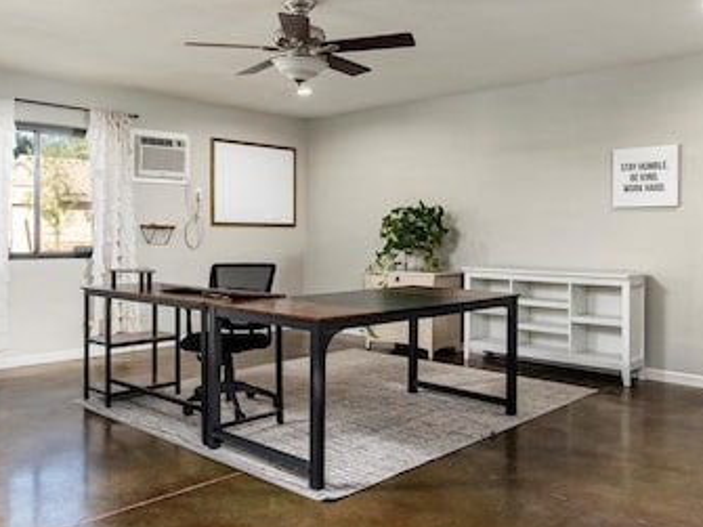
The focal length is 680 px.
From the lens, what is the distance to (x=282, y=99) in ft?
22.5

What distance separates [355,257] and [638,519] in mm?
5086

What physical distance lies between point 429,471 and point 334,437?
646mm

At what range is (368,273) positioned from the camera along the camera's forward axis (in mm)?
6983

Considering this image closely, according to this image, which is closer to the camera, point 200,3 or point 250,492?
point 250,492

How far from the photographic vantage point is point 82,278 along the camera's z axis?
19.7ft

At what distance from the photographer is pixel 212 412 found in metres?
3.65

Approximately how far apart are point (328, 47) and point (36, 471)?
2.66 m

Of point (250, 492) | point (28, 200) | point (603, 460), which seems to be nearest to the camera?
point (250, 492)

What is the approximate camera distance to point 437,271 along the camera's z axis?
6.66 meters

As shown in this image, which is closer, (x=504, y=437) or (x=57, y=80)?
(x=504, y=437)

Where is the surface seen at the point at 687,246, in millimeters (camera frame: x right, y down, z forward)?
(2581, -146, 5582)

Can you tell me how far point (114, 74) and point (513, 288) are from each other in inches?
157

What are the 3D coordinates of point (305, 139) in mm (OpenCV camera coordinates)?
(-585, -1517, 8168)

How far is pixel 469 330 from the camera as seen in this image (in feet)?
20.9

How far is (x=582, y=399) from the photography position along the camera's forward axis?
497 centimetres

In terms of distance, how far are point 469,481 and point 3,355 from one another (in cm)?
411

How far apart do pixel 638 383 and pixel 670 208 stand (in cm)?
139

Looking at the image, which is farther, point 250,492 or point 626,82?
point 626,82

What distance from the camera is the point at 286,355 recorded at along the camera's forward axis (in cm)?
620

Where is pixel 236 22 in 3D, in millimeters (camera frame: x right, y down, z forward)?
(-755, -1566, 4250)

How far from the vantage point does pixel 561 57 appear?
5.44 metres

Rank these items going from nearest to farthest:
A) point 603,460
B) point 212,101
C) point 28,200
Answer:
point 603,460 → point 28,200 → point 212,101
